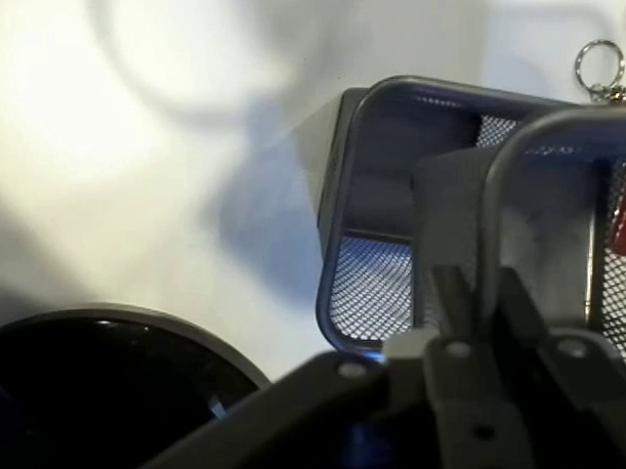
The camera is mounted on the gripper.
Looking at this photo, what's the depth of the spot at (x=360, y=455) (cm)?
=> 12.0 centimeters.
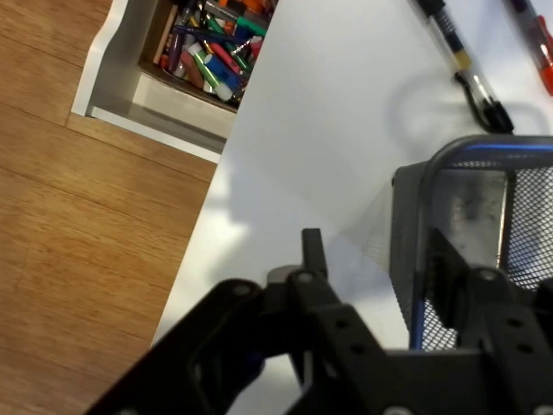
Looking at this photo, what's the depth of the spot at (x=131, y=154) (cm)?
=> 99.1 centimeters.
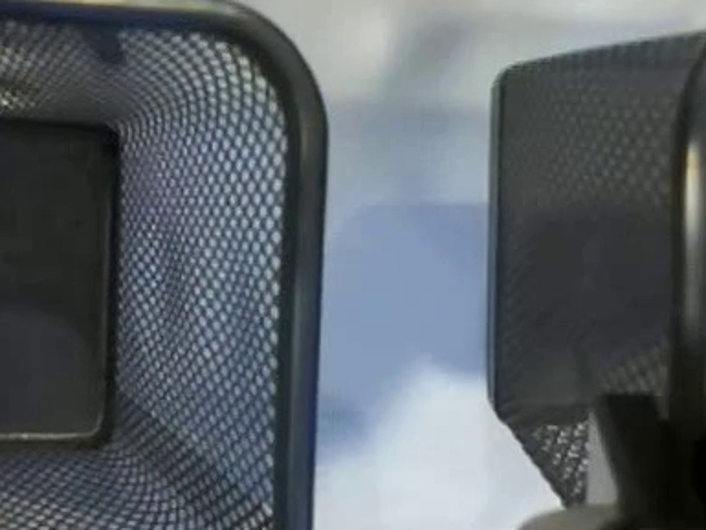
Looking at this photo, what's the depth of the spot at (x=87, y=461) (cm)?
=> 28.4 centimeters.
